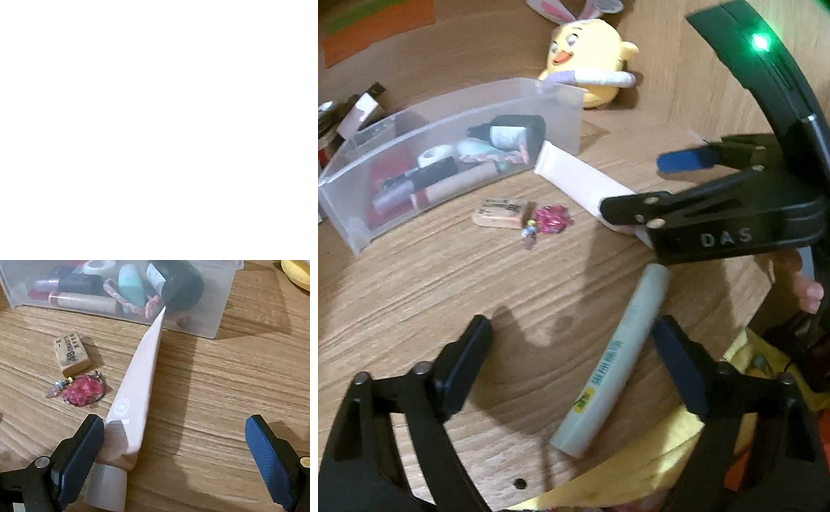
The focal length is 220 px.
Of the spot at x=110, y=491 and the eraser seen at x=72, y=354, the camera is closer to the spot at x=110, y=491.
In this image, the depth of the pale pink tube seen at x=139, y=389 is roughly 132 mm.
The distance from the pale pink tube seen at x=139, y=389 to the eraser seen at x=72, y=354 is 66 mm.
